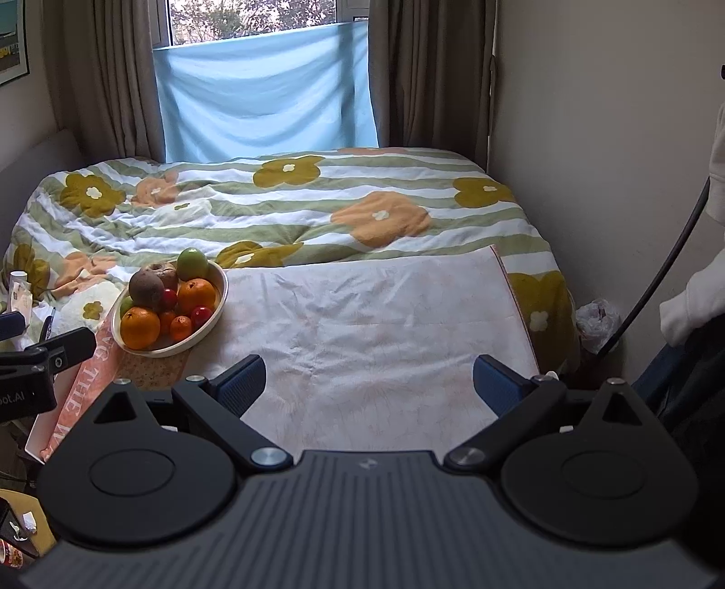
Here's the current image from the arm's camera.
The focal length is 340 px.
Query: Work out how far pixel (428, 407) is from the camera's viewpoint.
Result: Pixel (428, 407) sits about 35.1cm away.
Query: What distance is there between pixel (512, 357) and pixel (623, 197)?
Result: About 64.5cm, straight-line.
Query: Is pixel (512, 357) more distant from the camera than 20cm? Return a boolean.
Result: true
Query: Find out if pixel (555, 237) is farther than 200cm from the camera
Return a boolean.
Result: false
